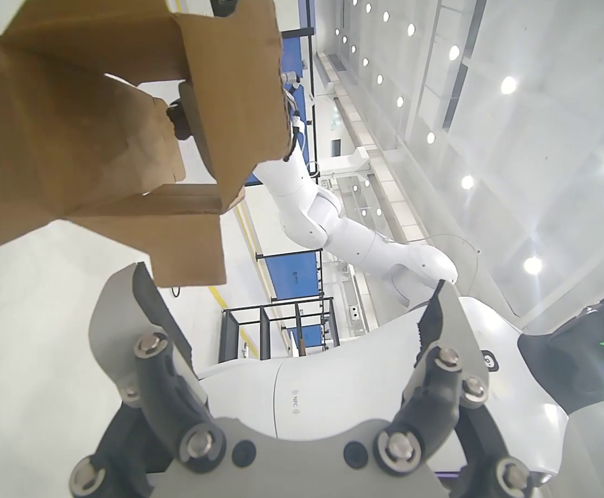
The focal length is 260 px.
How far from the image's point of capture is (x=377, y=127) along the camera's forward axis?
676.8cm

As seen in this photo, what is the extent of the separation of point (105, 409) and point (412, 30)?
23.009 feet

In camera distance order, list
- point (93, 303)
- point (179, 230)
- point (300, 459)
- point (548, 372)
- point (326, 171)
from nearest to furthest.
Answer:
1. point (300, 459)
2. point (179, 230)
3. point (93, 303)
4. point (548, 372)
5. point (326, 171)

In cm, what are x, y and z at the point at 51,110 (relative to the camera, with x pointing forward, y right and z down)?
(10.7, -10.6, -5.9)

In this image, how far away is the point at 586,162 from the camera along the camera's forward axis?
116.53 inches

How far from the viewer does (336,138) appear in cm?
697.6

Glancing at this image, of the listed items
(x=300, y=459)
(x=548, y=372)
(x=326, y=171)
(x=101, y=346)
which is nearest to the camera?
(x=300, y=459)

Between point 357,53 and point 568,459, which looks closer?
point 568,459

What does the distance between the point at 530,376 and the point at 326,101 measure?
25.551ft

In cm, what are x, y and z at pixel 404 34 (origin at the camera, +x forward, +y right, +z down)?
(544.5, 209.7, -440.8)

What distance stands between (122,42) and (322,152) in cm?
726.0

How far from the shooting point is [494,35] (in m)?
3.755

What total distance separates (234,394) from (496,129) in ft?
17.090

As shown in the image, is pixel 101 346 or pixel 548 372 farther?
pixel 548 372

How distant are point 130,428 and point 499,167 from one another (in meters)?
5.288

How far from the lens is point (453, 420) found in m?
0.061

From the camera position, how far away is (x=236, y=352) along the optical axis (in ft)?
8.301

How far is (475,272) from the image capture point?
4.597 meters

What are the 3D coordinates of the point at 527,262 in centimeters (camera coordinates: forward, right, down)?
(378.9, 338.1, 19.0)

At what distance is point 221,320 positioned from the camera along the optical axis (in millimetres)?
2423

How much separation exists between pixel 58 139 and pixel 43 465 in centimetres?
31.2

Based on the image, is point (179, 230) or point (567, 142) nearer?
point (179, 230)

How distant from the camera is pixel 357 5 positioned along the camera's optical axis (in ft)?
21.118
